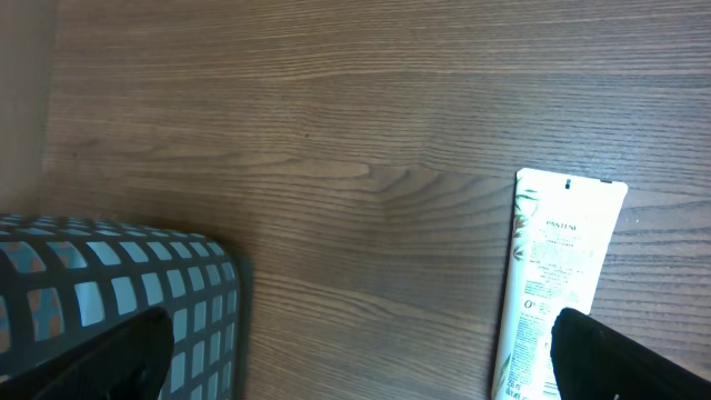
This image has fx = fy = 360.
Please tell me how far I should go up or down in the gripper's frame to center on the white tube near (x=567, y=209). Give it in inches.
down: 2.2 inches
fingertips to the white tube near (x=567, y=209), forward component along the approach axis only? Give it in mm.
~177 millimeters
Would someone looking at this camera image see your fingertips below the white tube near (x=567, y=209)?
yes
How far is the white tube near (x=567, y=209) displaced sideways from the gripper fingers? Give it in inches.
right: 6.4 inches
